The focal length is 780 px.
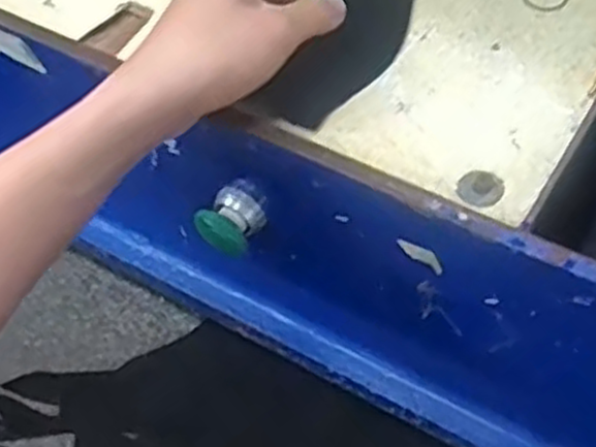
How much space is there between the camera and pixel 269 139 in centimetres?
42.8

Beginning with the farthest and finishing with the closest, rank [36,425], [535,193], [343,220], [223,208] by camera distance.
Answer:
1. [36,425]
2. [223,208]
3. [343,220]
4. [535,193]

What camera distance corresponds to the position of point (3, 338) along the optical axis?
0.701 m

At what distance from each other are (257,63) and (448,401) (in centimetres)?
27.2

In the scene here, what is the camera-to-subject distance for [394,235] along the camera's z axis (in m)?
0.426

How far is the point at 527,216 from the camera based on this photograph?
395mm

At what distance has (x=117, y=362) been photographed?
687 millimetres

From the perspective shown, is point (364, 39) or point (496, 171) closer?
point (496, 171)

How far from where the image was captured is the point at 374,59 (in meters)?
0.468

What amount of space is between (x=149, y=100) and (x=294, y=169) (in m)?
0.091

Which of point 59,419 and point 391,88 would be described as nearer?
point 391,88

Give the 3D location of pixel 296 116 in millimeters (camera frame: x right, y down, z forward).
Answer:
(0, -60, 447)

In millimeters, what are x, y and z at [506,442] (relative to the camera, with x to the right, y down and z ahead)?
(142, 149, 513)

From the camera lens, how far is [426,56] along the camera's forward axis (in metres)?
0.472

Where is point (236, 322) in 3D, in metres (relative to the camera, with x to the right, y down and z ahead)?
(-0.047, 0.076, 0.592)

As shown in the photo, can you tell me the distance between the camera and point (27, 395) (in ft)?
2.199

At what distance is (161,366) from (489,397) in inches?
11.80

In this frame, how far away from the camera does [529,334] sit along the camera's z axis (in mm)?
425

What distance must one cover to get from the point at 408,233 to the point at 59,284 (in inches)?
16.84

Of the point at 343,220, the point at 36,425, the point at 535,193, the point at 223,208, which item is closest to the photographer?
the point at 535,193

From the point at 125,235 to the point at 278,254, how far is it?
16.6cm

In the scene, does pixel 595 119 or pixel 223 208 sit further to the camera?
pixel 223 208

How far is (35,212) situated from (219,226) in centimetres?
13.9
